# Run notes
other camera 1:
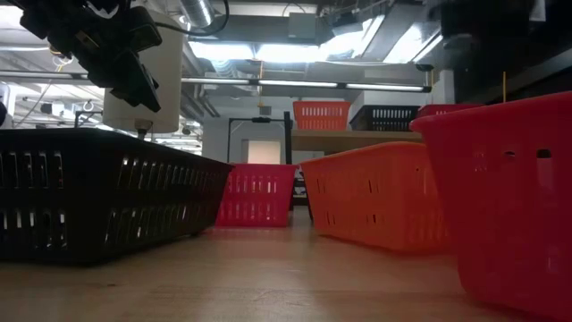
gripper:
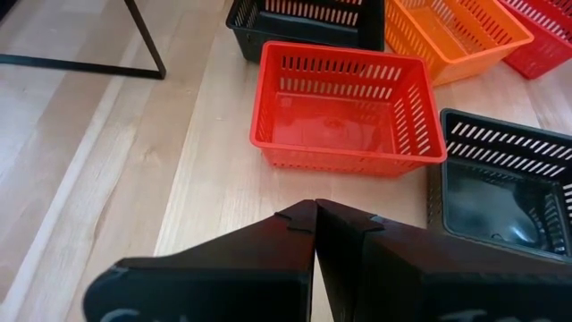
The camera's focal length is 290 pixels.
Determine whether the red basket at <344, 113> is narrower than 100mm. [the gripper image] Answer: No.
